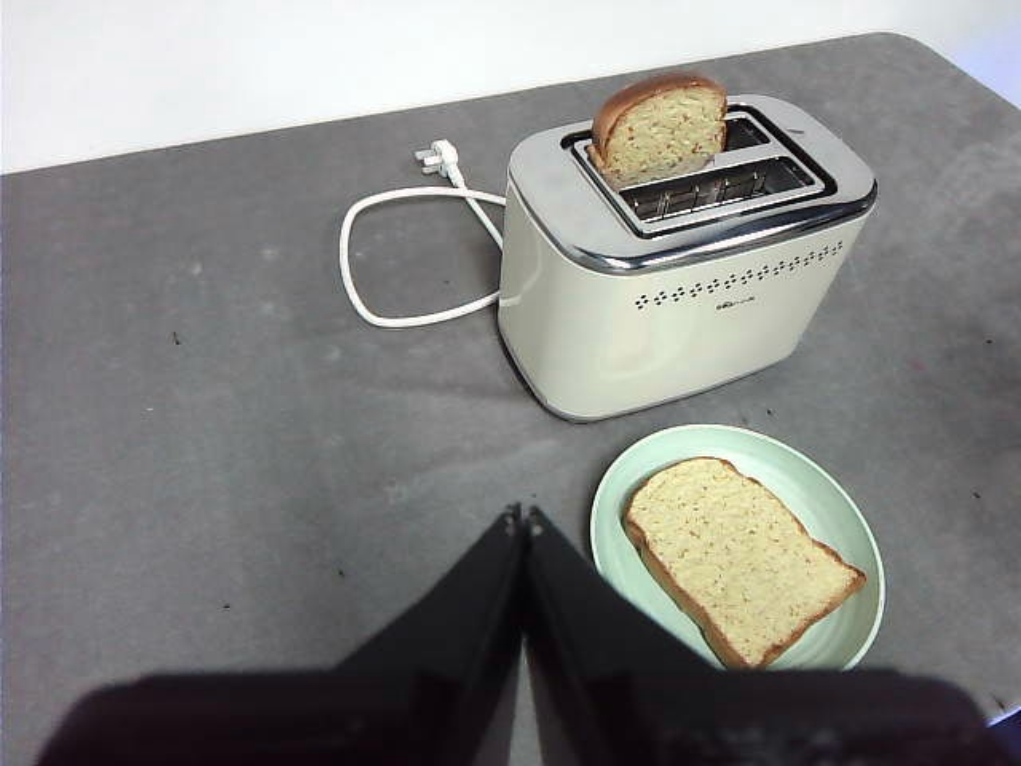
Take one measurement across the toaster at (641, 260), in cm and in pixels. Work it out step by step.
Actual size ≈ 26.2 cm
Opposite edges: (499, 285), (861, 224)
Size in pixels = √((861 - 499)² + (285 - 224)²) = 367 px
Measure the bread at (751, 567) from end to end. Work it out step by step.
Actual size ≈ 13.4 cm
Opposite edges: (669, 468), (803, 630)
Size in pixels = √((803 - 669)² + (630 - 468)²) = 210 px
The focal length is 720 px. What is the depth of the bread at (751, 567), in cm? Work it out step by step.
Depth = focal length · actual size / size in pixels = 720 · 13.4 / 210 = 45.9 cm
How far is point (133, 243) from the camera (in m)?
0.68
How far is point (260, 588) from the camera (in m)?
0.48
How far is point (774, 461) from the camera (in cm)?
54.6
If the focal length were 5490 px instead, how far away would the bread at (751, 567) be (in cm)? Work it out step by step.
Depth = focal length · actual size / size in pixels = 5490 · 13.4 / 210 = 350.3 cm
